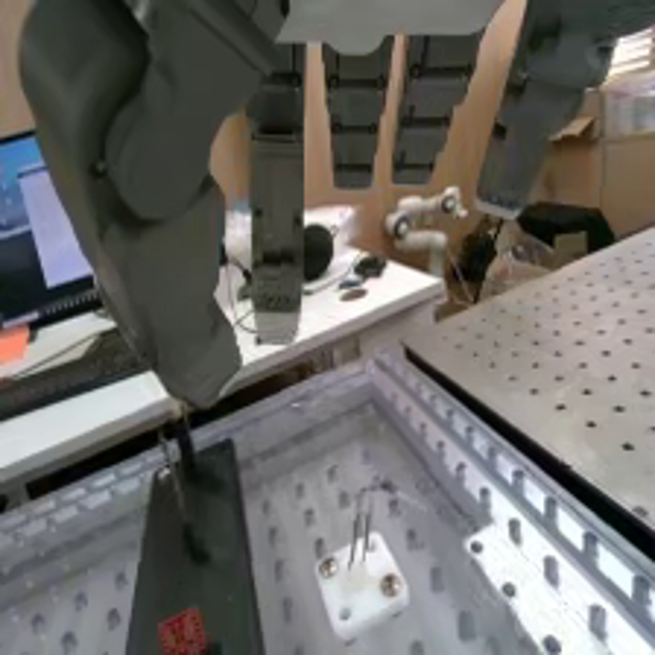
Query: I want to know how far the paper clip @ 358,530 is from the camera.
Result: 24.3 centimetres
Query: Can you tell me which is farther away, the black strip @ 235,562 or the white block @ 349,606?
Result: the black strip
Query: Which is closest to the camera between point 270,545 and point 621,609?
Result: point 621,609
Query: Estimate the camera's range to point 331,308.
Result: 80.9 centimetres
